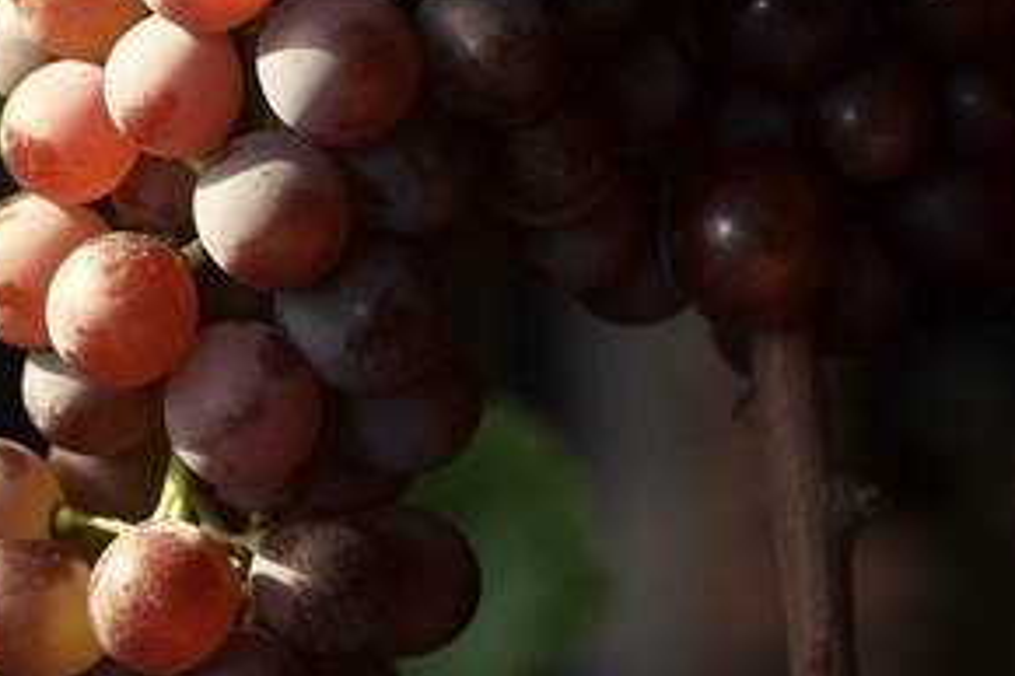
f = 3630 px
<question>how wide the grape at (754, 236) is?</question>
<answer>0.8 inches</answer>
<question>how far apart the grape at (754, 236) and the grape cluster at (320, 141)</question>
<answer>1.9 inches</answer>
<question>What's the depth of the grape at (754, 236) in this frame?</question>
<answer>15.2 inches</answer>
